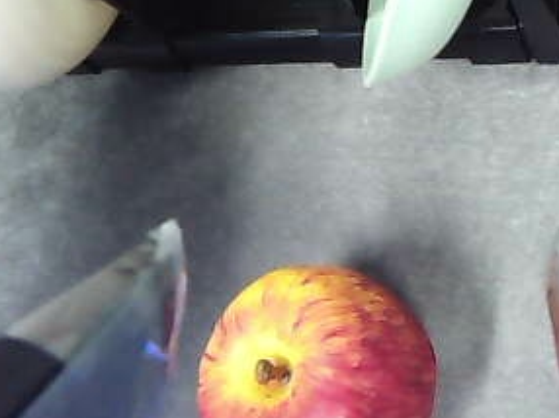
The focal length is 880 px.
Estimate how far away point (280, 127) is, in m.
0.373
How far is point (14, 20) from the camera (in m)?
0.299
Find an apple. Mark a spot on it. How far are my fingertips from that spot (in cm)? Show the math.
Where the fingertips would meet: pixel (366, 255), depth ≈ 13.4 cm
Apple: pixel (319, 370), depth ≈ 25.8 cm
Forward = object depth − fingertip depth = 25.8 − 13.4 = 12.4 cm
Right of the fingertips ≈ -1.4 cm
Down from the fingertips ≈ 5.7 cm
Straight-line distance = √(forward² + right² + down²) = √(12.4² + (-1.4)² + 5.7²) = 13.7 cm
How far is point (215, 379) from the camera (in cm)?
27.6
